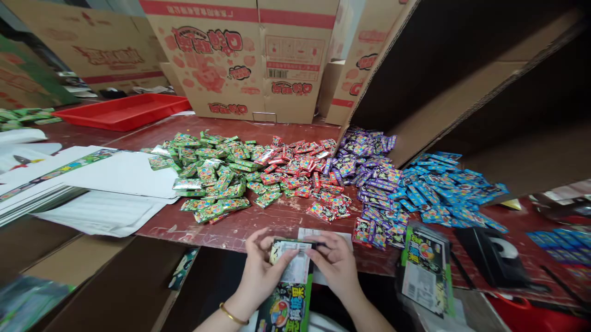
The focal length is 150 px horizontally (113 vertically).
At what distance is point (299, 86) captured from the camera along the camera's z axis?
0.769 metres

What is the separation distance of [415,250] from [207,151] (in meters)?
0.735

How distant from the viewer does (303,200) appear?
0.489 m

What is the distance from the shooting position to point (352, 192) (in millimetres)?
533

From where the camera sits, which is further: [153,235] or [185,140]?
[185,140]

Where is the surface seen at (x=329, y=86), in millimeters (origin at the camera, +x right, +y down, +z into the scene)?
(209, -620, 874)

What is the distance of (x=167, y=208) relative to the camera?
17.53 inches

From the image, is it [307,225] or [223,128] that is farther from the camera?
[223,128]

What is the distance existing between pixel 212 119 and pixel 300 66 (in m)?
0.667

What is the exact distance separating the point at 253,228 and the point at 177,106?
1.156 metres

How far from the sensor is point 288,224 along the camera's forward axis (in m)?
0.421

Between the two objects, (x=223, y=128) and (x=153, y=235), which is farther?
(x=223, y=128)

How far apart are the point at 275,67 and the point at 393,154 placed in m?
0.759

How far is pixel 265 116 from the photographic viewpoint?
936mm

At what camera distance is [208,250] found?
711 millimetres

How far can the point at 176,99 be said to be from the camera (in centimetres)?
104.1

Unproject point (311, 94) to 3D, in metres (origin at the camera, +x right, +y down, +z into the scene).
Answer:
(0.097, -0.518, 0.811)

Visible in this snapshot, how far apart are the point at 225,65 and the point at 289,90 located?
331mm

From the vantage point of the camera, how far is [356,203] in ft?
1.609

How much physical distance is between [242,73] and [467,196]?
3.658ft

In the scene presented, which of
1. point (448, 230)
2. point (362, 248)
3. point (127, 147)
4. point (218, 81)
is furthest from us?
point (218, 81)

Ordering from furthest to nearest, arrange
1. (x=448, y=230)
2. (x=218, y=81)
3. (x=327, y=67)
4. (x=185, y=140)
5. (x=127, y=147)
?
(x=327, y=67), (x=218, y=81), (x=127, y=147), (x=185, y=140), (x=448, y=230)

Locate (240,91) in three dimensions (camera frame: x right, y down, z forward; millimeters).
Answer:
(-295, -533, 801)
